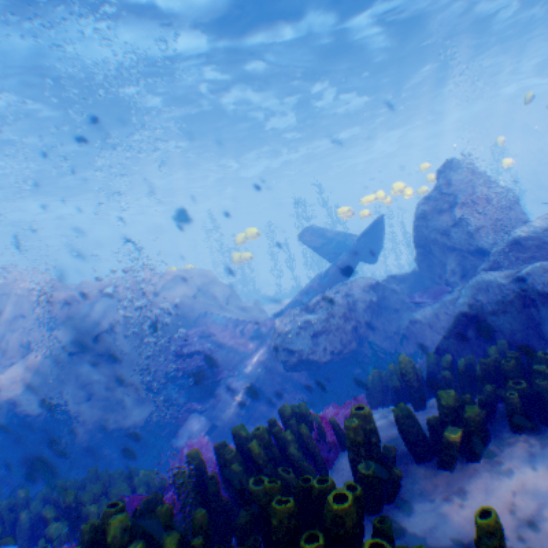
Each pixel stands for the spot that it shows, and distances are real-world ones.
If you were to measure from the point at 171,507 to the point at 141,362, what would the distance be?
1057 cm

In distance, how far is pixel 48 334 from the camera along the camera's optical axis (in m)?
13.3

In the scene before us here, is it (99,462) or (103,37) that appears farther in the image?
(103,37)

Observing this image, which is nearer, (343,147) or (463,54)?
(463,54)

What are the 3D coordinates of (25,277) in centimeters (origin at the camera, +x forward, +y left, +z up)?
(1705, 873, 4)

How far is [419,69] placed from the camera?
24455mm

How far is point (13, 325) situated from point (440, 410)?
15.6 m

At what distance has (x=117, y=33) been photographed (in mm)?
15615

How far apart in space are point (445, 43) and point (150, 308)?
19853 millimetres

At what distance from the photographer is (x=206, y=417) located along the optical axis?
35.3ft

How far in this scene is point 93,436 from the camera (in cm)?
1182

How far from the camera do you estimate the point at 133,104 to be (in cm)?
2241

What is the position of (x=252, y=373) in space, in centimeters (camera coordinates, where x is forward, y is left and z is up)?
(1162, 45, -242)

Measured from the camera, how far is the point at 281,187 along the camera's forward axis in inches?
2416

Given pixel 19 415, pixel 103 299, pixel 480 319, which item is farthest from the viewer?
pixel 103 299

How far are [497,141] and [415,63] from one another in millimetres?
7767

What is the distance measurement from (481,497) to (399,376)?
2.69 meters

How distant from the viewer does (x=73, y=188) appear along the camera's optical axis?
3792 cm

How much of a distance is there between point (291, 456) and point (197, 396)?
8.14 metres

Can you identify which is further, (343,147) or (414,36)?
(343,147)

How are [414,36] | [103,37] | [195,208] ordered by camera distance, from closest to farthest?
[103,37], [414,36], [195,208]

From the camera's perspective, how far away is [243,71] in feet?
67.7

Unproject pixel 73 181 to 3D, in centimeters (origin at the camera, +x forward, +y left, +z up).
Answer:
(3566, 1534, 745)
